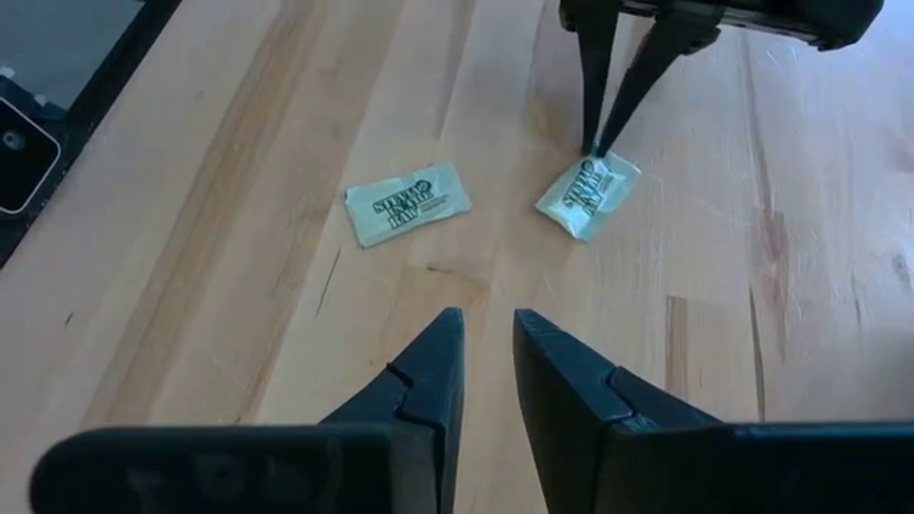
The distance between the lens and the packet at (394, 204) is 0.243 meters.
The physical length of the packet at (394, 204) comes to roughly 0.061 meters.
